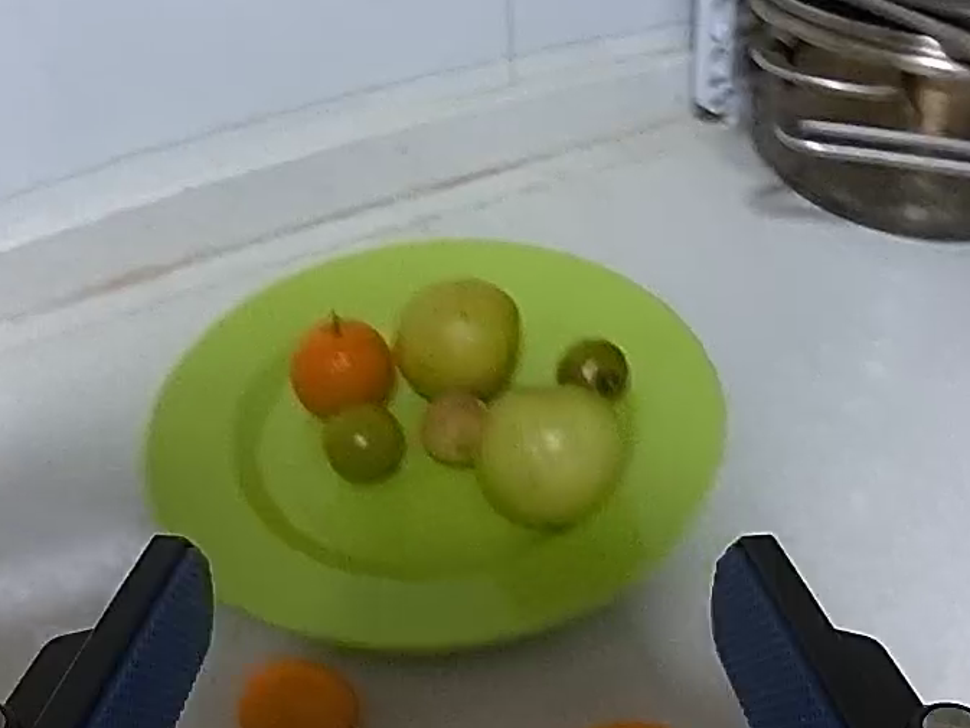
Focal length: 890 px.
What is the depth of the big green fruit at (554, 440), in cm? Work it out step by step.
True size: about 4.7 cm
Edge pixels: (534, 526), (568, 386)
Apparent size = sqrt((568 - 534)^2 + (526 - 386)^2) = 144 px
Depth = focal length * true size / apparent size = 890 * 4.7 / 144 = 29.0 cm
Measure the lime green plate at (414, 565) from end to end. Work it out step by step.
True size: about 21.5 cm
Edge pixels: (147, 445), (722, 445)
Apparent size = 722 - 147 = 575 px
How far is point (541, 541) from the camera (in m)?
0.29
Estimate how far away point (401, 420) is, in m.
0.34
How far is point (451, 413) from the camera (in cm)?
31.4
